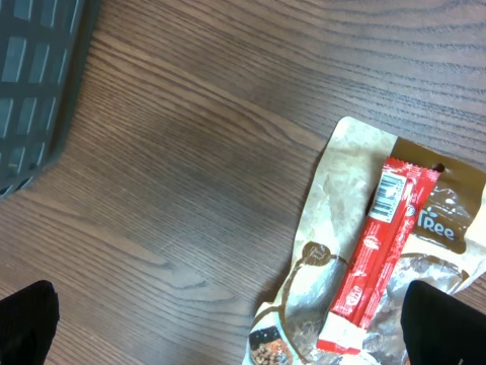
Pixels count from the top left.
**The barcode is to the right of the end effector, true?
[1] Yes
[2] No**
[1]

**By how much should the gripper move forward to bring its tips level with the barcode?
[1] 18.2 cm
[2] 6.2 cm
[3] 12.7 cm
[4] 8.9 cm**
[3]

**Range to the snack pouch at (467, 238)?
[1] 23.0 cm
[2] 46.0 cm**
[1]

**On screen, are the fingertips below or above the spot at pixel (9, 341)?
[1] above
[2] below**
[1]

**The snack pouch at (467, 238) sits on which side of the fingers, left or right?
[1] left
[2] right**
[2]

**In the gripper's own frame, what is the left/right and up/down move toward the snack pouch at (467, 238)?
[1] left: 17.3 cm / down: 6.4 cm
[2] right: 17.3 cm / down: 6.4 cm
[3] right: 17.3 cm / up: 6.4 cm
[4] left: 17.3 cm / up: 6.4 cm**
[2]

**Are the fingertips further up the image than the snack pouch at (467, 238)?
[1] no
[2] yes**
[1]

